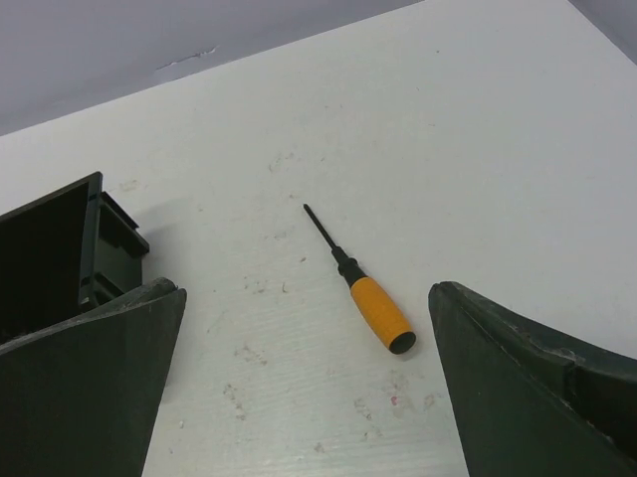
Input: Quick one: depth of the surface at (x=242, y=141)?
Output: I'd estimate 46.1cm.
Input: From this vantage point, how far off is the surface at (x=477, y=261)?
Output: Close to 29.7cm.
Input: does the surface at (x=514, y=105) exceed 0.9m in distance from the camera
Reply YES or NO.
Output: NO
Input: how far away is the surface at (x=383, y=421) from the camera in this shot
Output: Around 25.1cm.
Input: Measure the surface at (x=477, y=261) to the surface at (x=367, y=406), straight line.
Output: Around 12.3cm.
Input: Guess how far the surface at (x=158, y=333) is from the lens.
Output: Maybe 12.9cm.
